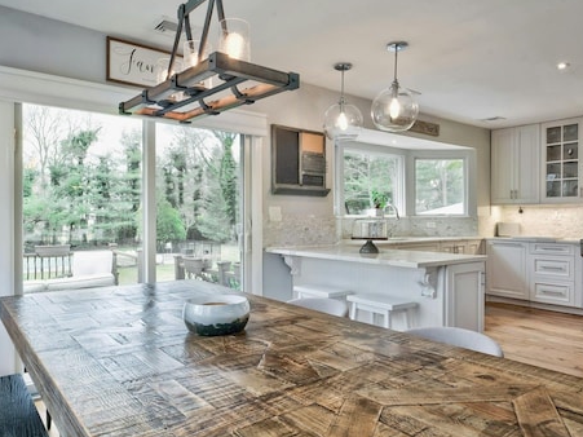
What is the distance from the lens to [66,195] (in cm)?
306

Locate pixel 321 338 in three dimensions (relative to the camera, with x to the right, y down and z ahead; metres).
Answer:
(0.09, 0.38, 1.42)

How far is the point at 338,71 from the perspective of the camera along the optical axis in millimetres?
3868

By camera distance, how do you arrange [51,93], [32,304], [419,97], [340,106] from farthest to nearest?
[419,97], [340,106], [51,93], [32,304]

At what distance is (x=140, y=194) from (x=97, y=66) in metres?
0.90

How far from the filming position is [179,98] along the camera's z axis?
211 cm

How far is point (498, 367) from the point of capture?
1.12 metres

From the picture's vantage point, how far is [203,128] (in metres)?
3.62

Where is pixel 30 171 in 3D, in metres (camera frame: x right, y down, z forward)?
(-1.64, -0.30, 2.93)

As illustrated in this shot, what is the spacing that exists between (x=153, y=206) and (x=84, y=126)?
2.29 ft

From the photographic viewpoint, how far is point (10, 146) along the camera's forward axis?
2789 mm

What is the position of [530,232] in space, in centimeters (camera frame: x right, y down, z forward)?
(330, 19, 614)

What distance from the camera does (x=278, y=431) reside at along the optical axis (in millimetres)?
791

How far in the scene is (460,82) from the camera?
161 inches

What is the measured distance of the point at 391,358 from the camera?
1.20 m

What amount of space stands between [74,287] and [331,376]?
2571 mm

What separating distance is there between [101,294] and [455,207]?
202 inches

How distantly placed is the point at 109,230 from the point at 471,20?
2.76m

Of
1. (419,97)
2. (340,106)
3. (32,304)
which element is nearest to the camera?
(32,304)

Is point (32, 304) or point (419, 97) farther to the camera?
point (419, 97)

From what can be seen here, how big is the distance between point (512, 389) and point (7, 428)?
153 centimetres

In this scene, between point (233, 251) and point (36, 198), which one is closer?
point (36, 198)

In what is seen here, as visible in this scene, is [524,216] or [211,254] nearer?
[211,254]
